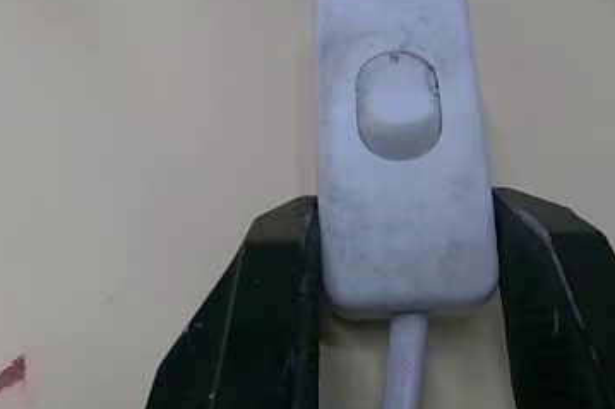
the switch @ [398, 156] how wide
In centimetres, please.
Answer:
1.1 centimetres
